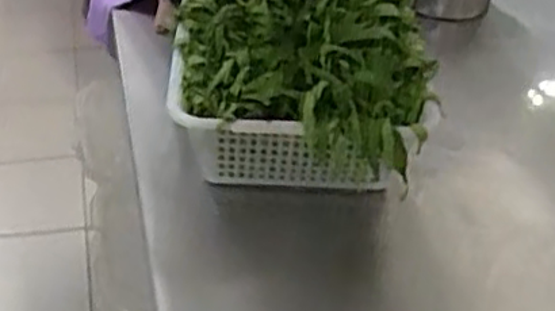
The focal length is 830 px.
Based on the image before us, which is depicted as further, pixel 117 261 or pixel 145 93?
pixel 117 261

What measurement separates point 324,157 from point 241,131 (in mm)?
87

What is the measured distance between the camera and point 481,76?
1.165 metres

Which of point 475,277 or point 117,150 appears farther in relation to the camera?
point 117,150

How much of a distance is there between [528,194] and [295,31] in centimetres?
31.7

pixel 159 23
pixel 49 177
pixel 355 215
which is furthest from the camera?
pixel 49 177

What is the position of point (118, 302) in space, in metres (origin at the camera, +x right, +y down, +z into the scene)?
(-0.249, 0.231, 1.291)

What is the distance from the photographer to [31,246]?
2.027 m

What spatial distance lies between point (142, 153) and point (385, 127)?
281 millimetres

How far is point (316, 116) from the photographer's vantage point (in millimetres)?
781

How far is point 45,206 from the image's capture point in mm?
2097

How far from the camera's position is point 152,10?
1.154 metres

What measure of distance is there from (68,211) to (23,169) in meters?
0.251

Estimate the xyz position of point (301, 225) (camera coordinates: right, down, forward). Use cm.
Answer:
(2.4, 7.3, 86.7)

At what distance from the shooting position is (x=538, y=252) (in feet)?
2.717

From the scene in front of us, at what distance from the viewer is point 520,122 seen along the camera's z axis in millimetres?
1029

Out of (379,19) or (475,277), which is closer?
(475,277)

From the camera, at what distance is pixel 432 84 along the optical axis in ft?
2.785

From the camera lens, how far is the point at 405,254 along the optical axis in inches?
32.52

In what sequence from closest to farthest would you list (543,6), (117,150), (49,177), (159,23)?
(159,23), (543,6), (117,150), (49,177)

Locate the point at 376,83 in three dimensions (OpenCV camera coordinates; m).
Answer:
(0.095, -0.069, 0.798)

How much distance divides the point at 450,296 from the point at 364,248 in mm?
103

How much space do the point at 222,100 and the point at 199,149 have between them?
58mm
